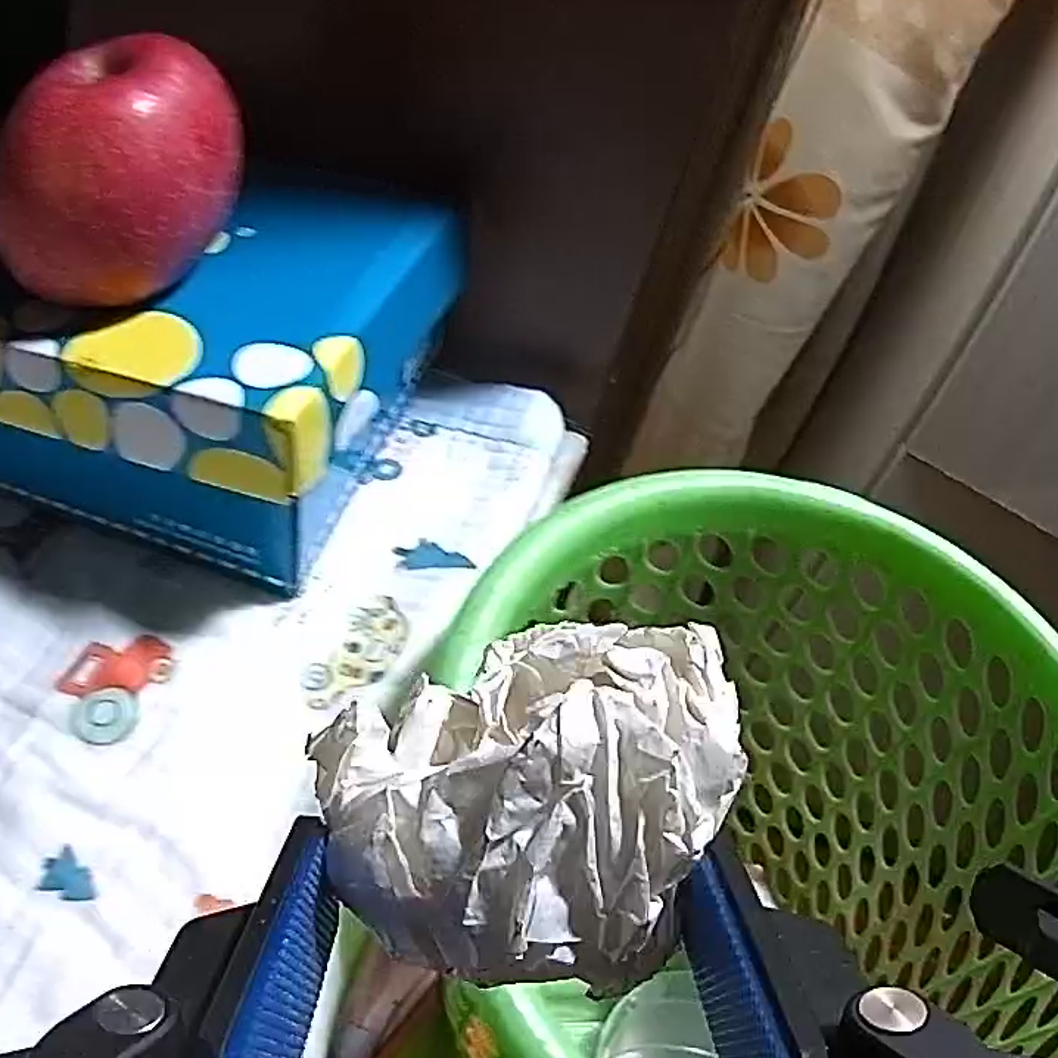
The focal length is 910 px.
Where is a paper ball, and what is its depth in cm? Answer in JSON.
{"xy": [535, 790], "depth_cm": 10.1}
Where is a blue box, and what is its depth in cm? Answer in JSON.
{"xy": [152, 379], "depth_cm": 24.4}
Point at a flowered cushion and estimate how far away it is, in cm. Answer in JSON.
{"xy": [918, 52], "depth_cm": 46.9}
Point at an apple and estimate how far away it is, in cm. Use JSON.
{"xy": [112, 164], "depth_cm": 21.9}
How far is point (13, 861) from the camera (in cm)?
23.1
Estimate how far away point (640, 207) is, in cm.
32.7
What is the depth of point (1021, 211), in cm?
47.2
